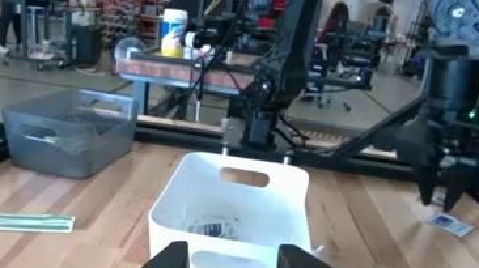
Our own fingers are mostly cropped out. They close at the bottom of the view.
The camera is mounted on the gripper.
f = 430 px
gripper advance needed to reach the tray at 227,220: 36.6 centimeters
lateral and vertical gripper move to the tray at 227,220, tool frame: right 1.7 centimeters / down 14.6 centimeters
